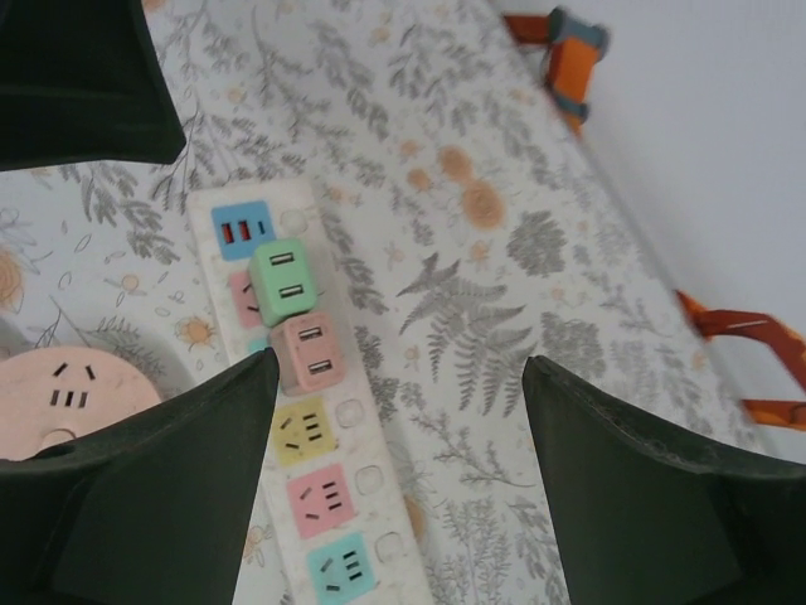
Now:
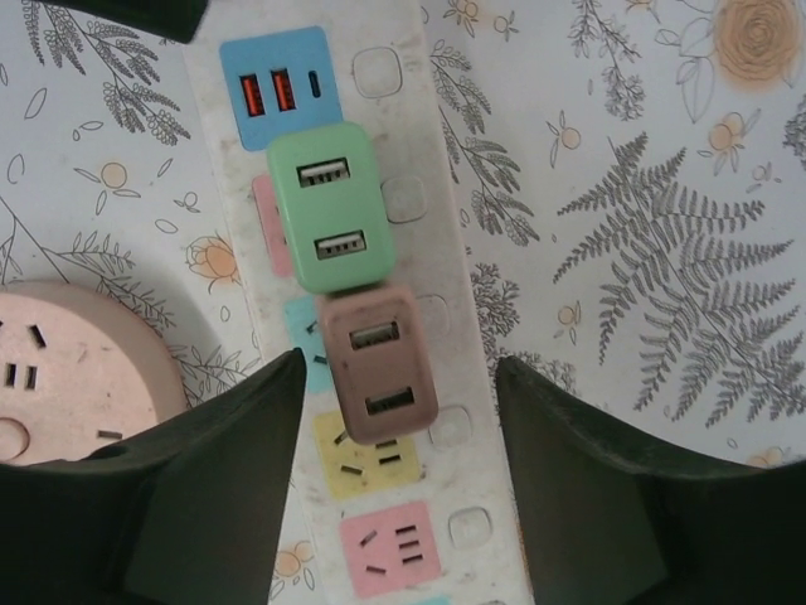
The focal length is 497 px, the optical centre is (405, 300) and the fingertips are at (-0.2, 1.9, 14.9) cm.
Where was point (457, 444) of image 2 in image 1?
[355, 423]
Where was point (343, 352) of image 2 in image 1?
[295, 342]
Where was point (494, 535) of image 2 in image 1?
[384, 482]
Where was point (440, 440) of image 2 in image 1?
[345, 420]
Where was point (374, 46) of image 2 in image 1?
[292, 209]
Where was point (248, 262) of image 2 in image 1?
[226, 320]
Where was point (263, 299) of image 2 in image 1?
[235, 341]
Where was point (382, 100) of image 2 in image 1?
[297, 235]
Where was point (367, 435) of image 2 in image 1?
[309, 385]
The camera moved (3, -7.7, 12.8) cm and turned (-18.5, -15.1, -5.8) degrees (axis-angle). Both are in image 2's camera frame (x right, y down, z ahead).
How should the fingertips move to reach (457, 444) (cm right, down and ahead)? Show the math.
Same point in image 1: (355, 423)
Lens distortion: small
Corrected for the turn = (355, 423) rotated by (18.5, 15.1, 5.8) degrees = (484, 261)
Disparity in y = 261 - 444 = -183 px
Pixels from centre = 261 - 300 = -39 px
Depth = (focal length * move down - pixels from centre * move ahead) / disparity = (497 * (-7.7) - (-39) * 12.8) / (-183) = (-3826.9 - (-499.2)) / (-183) = -3327.7 / (-183) = 18.2 cm
Right of the camera = (x - centre x) * depth / focal length = (457 - 405) * 18.2 / 497 = 1.9 cm
Down from the camera = (y - centre y) * depth / focal length = (444 - 300) * 18.2 / 497 = 5.3 cm
Offset = (right, down, depth) - fingertips = (1.9, 5.3, 18.2) - (-0.2, 1.9, 14.9) = (2.1, 3.4, 3.3) cm
Between the fingers? no
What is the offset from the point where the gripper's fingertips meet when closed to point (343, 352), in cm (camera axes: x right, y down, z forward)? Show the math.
Same point in image 1: (295, 342)
Lens distortion: small
Corrected for the turn = (295, 342) rotated by (18.5, 15.1, 5.8) degrees = (432, 175)
Disparity in y = 175 - 352 = -177 px
Pixels from centre = 175 - 300 = -125 px
Depth = (focal length * move down - pixels from centre * move ahead) / disparity = (497 * (-7.7) - (-125) * 12.8) / (-177) = (-3826.9 - (-1600)) / (-177) = -2226.9 / (-177) = 12.6 cm
Right of the camera = (x - centre x) * depth / focal length = (343 - 405) * 12.6 / 497 = -1.6 cm
Down from the camera = (y - centre y) * depth / focal length = (352 - 300) * 12.6 / 497 = 1.3 cm
Offset = (right, down, depth) - fingertips = (-1.6, 1.3, 12.6) - (-0.2, 1.9, 14.9) = (-1.4, -0.6, -2.3) cm
Between the fingers? no
